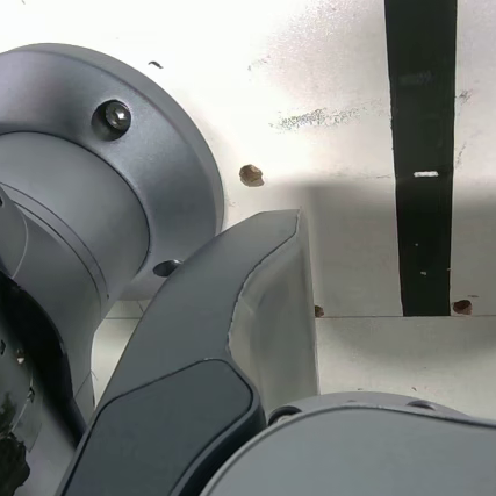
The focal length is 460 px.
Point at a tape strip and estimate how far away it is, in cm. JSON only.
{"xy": [419, 152], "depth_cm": 15.4}
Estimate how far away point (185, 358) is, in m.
0.076
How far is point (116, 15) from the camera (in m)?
0.141
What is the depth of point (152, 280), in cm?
18.8
